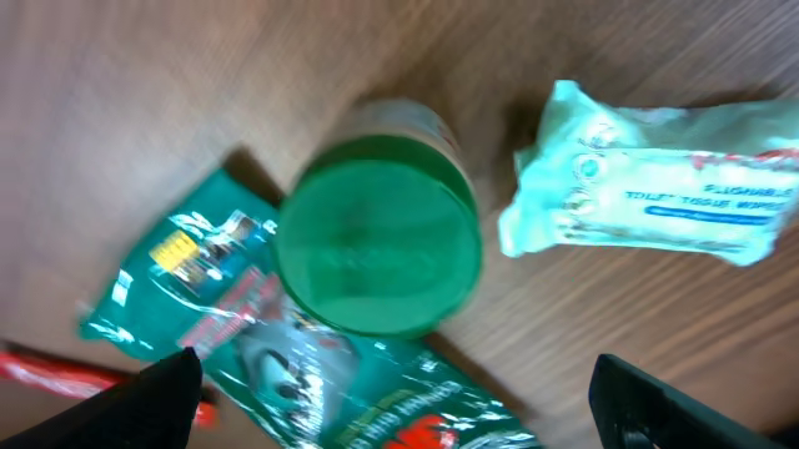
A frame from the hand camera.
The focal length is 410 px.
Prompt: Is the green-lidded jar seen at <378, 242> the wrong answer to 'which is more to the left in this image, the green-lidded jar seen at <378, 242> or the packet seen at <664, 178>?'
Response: No.

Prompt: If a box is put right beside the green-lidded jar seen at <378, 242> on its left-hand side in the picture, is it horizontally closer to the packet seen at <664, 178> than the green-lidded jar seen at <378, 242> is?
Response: No.

